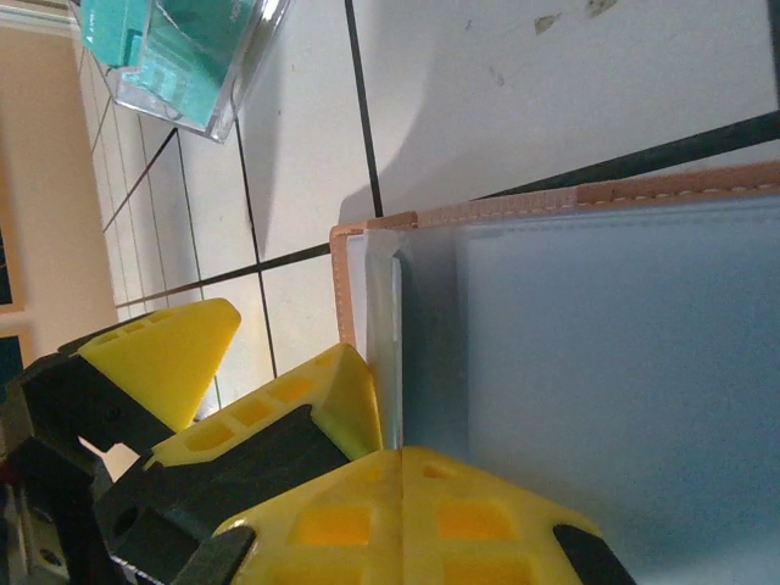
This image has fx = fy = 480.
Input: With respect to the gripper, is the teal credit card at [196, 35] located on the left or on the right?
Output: Left
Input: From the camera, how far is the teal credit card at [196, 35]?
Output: 0.186 metres
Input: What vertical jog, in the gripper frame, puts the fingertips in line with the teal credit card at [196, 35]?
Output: Up 0.081 metres
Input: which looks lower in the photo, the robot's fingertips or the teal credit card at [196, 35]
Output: The robot's fingertips
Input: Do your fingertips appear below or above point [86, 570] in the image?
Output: Above
